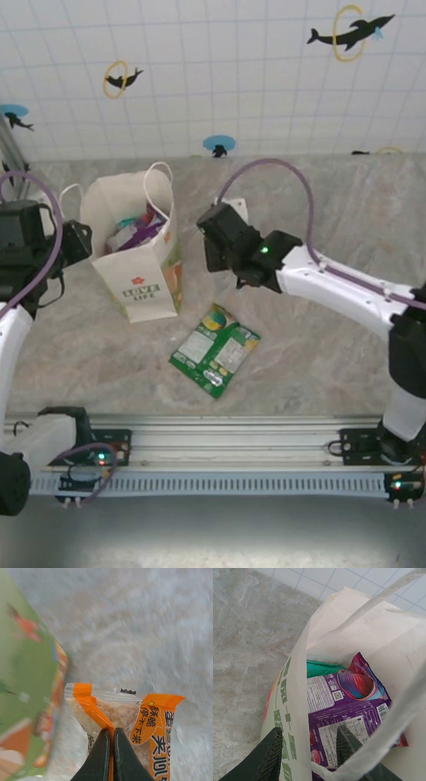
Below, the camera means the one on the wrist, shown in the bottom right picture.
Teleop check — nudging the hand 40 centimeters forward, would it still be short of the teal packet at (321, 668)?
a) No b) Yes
a) No
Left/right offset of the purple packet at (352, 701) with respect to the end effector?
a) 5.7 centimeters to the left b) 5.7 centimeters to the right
b) 5.7 centimeters to the right
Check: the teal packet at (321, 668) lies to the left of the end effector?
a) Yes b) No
b) No
